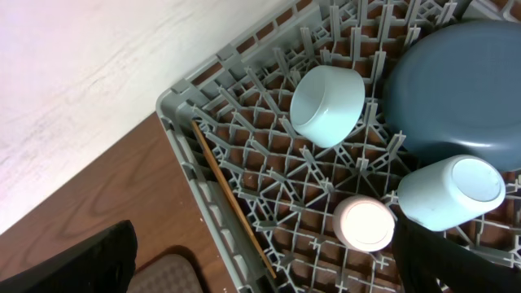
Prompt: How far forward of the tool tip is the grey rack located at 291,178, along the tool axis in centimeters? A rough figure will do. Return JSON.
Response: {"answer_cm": 29}

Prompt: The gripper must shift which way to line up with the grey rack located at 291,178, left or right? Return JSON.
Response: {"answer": "right"}

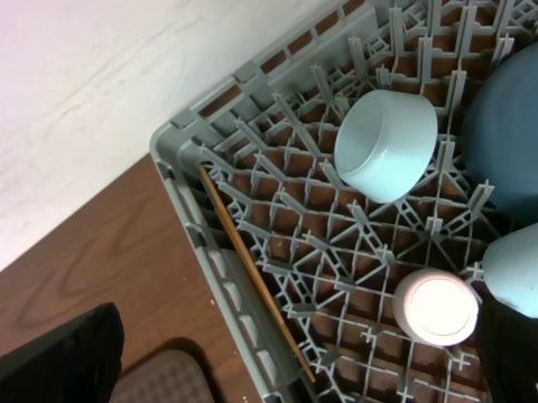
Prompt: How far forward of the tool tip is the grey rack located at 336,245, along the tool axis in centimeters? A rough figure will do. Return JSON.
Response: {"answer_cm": 29}

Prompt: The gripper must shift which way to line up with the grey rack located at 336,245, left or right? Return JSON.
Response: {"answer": "right"}

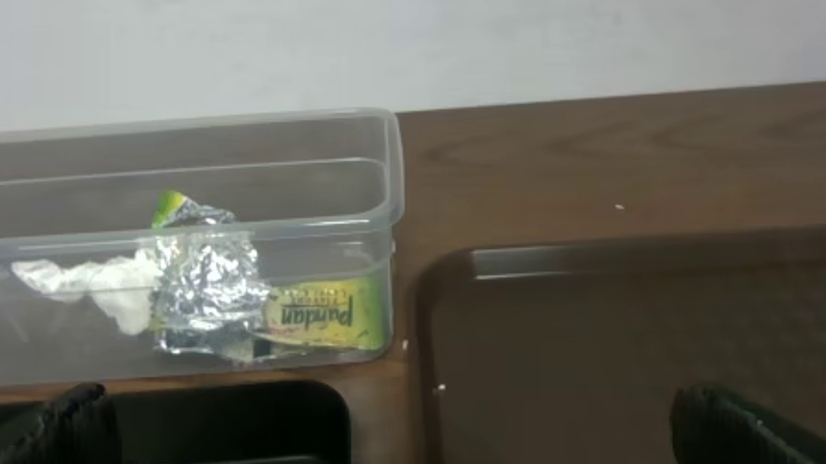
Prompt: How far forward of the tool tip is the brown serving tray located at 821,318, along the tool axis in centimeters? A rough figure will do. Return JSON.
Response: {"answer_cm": 20}

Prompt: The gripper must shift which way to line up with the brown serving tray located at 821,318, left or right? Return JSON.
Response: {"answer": "right"}

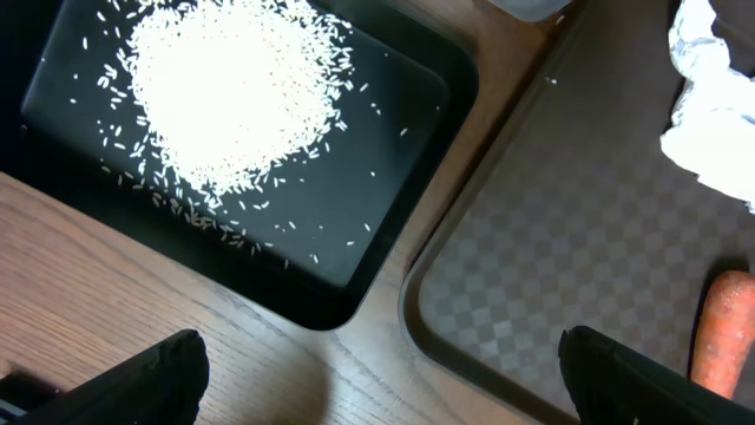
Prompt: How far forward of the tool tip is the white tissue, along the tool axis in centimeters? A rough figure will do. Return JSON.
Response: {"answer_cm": 17}

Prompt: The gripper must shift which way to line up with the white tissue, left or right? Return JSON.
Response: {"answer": "right"}

